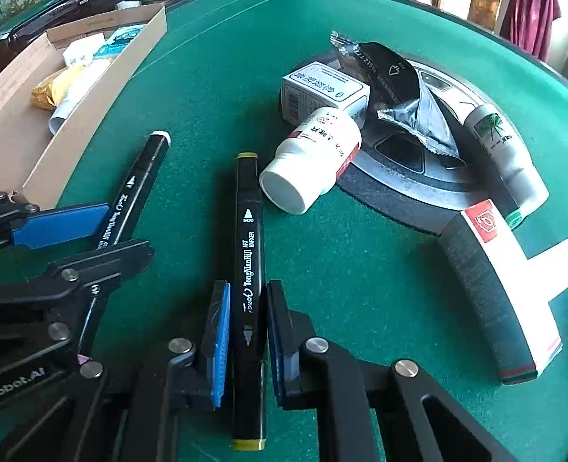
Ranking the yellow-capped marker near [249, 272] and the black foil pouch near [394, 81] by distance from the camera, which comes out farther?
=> black foil pouch
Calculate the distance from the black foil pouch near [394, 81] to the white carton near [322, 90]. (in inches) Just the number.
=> 2.2
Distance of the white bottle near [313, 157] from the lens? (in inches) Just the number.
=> 5.3
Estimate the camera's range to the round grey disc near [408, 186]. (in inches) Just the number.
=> 6.5
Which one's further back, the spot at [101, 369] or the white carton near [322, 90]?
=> white carton near [322, 90]
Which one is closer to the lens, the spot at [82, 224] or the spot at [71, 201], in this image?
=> spot at [82, 224]
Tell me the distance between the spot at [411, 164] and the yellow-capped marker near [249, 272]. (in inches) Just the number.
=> 4.9
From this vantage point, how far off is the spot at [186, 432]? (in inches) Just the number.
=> 3.9
